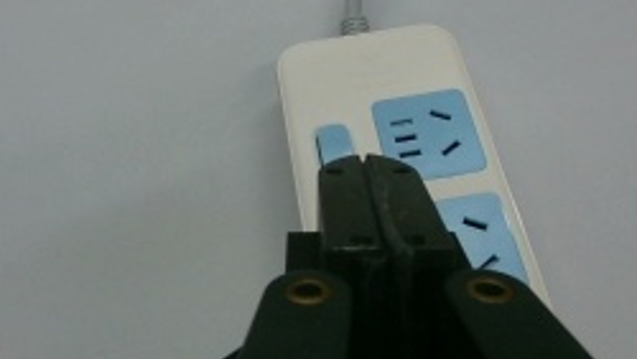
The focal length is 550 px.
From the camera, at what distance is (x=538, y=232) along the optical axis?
0.683 ft

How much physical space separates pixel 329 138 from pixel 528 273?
7.8 centimetres

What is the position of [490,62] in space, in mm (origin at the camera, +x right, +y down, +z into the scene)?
(77, -53, 245)

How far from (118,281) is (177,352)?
0.116ft

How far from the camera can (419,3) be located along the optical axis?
0.262m

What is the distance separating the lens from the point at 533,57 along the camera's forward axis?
0.808ft

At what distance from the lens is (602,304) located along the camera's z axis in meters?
0.196

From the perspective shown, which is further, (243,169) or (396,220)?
(243,169)

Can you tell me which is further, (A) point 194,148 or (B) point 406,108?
(A) point 194,148

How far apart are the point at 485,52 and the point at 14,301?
0.218 metres

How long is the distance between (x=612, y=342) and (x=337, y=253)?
0.501 ft

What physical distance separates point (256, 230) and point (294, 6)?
116 millimetres

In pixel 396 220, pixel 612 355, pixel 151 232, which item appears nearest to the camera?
pixel 396 220

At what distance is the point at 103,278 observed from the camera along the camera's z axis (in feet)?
0.669

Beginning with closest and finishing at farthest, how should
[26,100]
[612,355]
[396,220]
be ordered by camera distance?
[396,220] < [612,355] < [26,100]

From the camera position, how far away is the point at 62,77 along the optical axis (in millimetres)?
246

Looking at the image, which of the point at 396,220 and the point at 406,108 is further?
the point at 406,108

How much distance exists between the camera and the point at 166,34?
256 millimetres

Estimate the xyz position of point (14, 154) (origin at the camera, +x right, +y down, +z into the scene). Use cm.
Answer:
(-12.7, -1.1, 22.9)

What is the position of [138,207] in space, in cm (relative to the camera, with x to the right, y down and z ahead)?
(-7.0, 1.1, 21.6)

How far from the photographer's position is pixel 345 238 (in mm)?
84

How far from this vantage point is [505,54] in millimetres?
247

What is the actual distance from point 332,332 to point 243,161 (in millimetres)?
165
